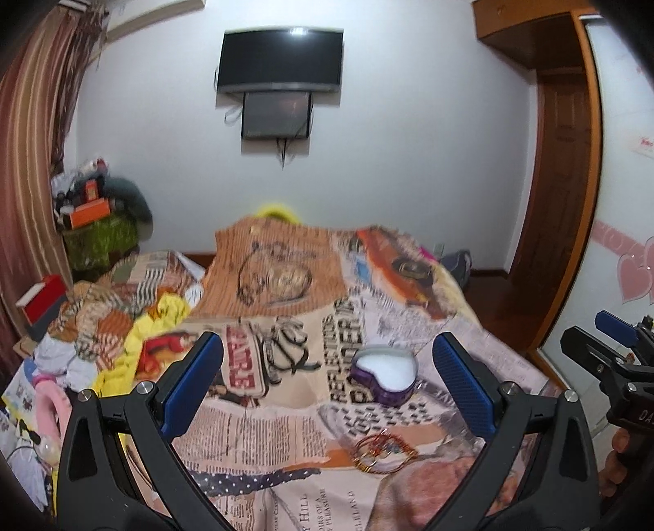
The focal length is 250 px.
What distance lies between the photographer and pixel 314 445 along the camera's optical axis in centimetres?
22.6

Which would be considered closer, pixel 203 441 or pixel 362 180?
pixel 203 441

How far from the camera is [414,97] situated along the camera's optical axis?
1309mm

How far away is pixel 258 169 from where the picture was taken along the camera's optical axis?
55.84 inches

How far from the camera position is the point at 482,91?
4.224ft

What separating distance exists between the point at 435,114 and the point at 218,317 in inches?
67.51

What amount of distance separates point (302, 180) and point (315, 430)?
1.429 m

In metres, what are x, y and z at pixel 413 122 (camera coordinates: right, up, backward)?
(0.556, 0.915, -1.386)

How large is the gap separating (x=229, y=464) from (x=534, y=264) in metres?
2.325

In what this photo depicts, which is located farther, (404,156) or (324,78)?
(404,156)

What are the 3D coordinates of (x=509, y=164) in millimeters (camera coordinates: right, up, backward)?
(1496, 815, -1554)

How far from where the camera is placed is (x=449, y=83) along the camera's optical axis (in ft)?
4.149

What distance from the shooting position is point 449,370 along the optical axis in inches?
3.59

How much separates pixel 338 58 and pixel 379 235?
43.74 inches

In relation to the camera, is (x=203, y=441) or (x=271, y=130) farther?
(x=271, y=130)

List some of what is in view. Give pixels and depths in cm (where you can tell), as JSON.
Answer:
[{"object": "printed bedspread", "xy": [286, 408], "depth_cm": 28.8}, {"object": "wooden door", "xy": [560, 172]}, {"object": "cluttered green stand", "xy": [102, 236]}, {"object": "red box", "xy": [40, 302]}, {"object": "purple heart-shaped box", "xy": [385, 376], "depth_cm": 32.0}]

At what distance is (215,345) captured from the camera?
10.1 cm

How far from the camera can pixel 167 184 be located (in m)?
1.348
